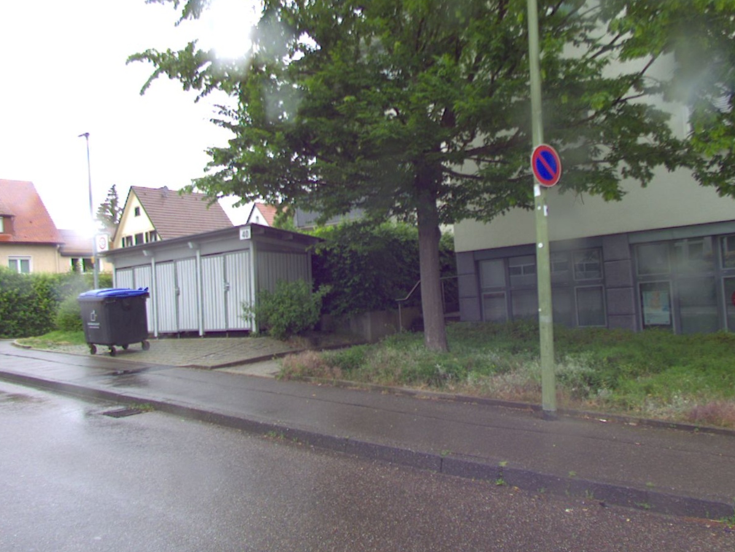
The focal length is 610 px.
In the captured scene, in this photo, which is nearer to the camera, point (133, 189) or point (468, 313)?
point (468, 313)

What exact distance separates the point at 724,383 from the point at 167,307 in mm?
11454

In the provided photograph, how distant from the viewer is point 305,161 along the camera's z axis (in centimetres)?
974

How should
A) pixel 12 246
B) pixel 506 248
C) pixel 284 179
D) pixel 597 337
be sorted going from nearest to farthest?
1. pixel 284 179
2. pixel 597 337
3. pixel 506 248
4. pixel 12 246

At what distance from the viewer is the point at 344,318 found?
13.9m

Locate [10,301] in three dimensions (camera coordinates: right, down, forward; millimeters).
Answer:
(-12663, 889, 21124)

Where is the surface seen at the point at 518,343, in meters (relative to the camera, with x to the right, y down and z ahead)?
(2.34, 1.03, 9.67)

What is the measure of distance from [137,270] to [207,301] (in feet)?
9.11

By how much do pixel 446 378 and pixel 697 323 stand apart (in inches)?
243

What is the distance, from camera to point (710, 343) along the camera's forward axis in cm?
943

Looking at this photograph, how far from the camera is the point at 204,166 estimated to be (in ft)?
35.1

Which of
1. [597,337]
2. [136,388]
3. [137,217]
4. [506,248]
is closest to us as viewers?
[597,337]

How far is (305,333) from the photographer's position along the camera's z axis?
12.5 meters

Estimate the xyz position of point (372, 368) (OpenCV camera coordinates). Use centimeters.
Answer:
(6, 123, 833)

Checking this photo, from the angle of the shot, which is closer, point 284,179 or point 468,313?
point 284,179

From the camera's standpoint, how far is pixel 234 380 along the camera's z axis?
28.8 ft

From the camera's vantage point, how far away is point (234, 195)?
32.2 ft

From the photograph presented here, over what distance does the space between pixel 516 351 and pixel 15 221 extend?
143 feet

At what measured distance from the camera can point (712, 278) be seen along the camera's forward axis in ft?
36.3

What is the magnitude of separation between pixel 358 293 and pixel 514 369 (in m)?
6.23

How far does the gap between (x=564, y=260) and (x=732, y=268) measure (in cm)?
294

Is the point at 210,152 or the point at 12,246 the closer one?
the point at 210,152

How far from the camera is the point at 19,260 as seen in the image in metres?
41.8
